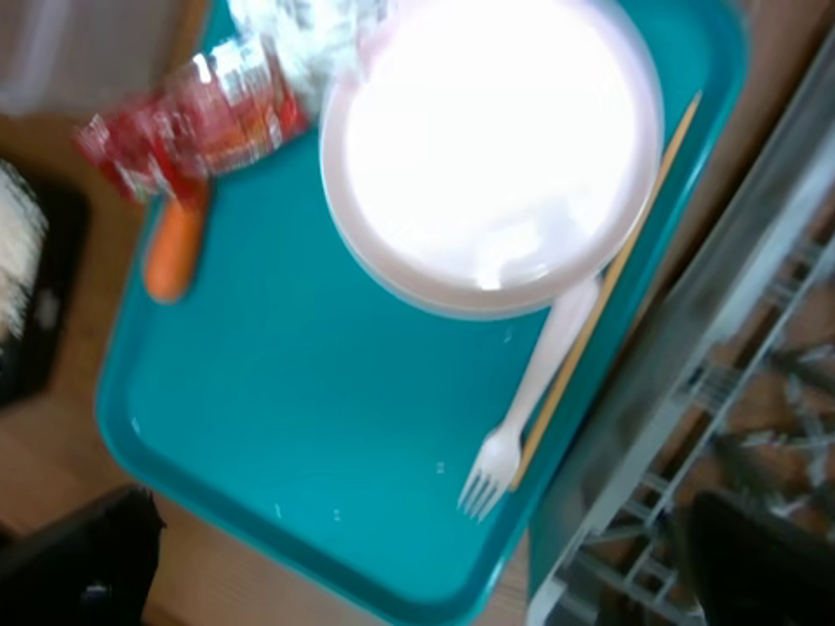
the red wrapper from fingertips, gripper axes (centimeters) = left by 13 / up by 3 / forward by 27
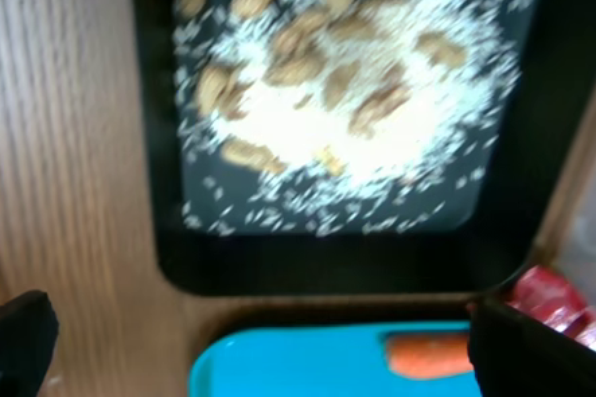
the carrot from fingertips, gripper axes (centimeters) = right by 11 / down by 16 / forward by 12
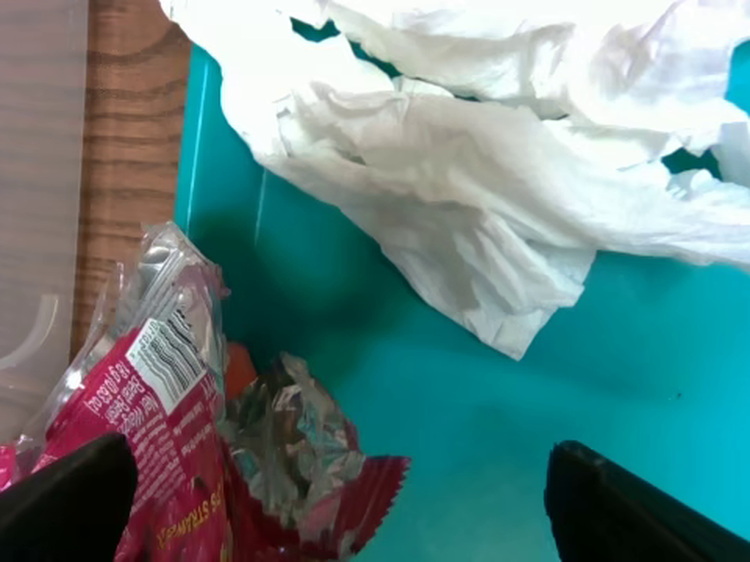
the red shiny snack wrapper from fingertips, gripper axes (centimeters) = left by 2 / down by 1 / back by 0
